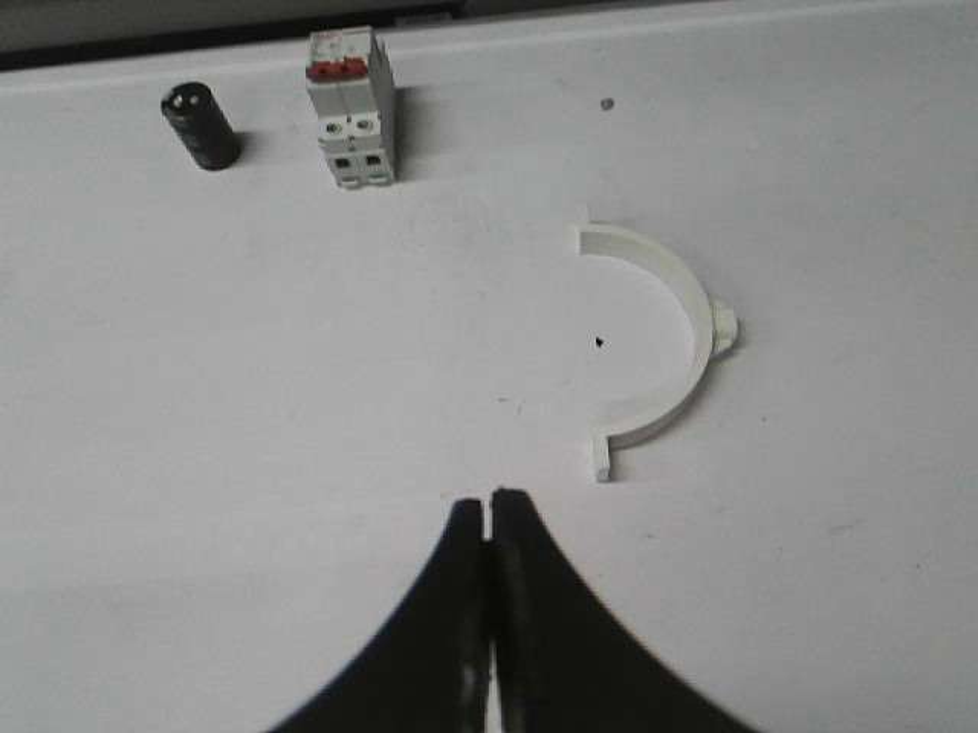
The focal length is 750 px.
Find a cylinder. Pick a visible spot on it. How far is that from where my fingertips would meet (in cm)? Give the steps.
Where the fingertips would meet: at (503, 555), depth ≈ 11.7 cm
Cylinder: at (191, 110), depth ≈ 43.2 cm
Ahead = object depth − fingertip depth = 43.2 − 11.7 = 31.5 cm
Right of the fingertips ≈ -16.9 cm
Down from the fingertips ≈ -16.8 cm
Total distance = √(ahead² + right² + down²) = √(31.5² + (-16.9)² + (-16.8)²) = 39.5 cm
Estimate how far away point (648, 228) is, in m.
0.418
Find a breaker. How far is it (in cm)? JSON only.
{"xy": [347, 72], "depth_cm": 39.8}
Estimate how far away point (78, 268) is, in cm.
44.5
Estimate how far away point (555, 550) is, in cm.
9.4
